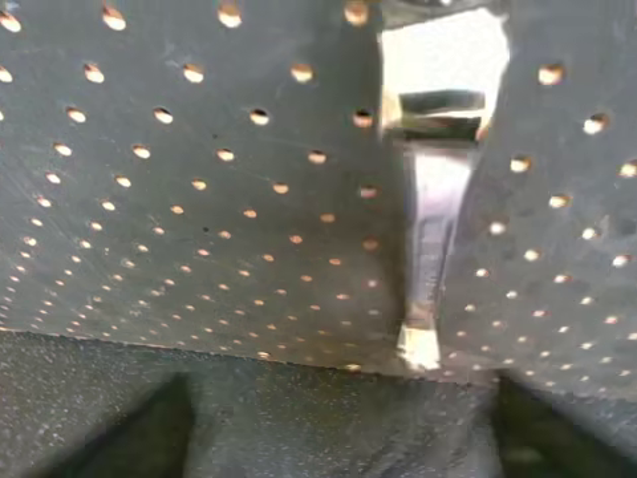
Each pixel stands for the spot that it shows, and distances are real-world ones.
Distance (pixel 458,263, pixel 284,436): 15.2cm
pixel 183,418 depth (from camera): 9.2cm
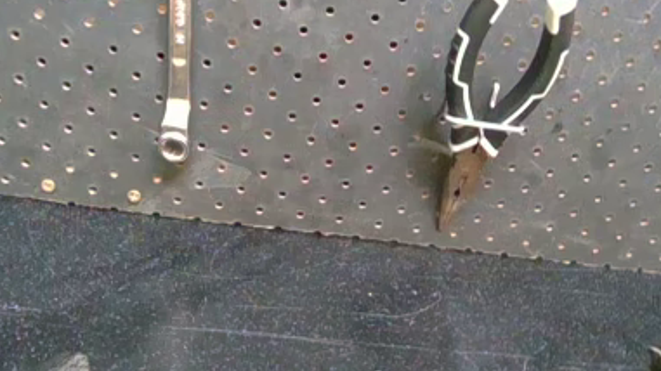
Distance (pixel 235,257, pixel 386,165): 10.9cm
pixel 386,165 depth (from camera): 35.4cm
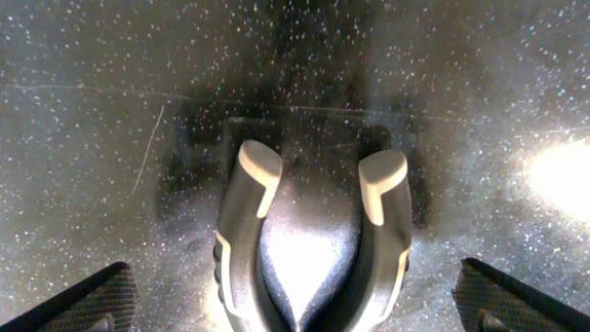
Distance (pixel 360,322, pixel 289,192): 4.6cm
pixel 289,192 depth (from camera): 10.1cm
